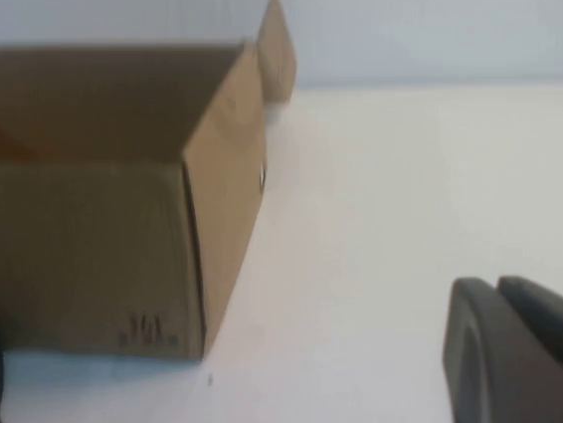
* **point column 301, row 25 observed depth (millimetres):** 728
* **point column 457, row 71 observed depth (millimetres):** 745
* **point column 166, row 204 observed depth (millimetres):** 294
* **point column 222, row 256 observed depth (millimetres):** 367
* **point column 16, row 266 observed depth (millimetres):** 327
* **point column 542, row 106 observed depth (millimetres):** 673
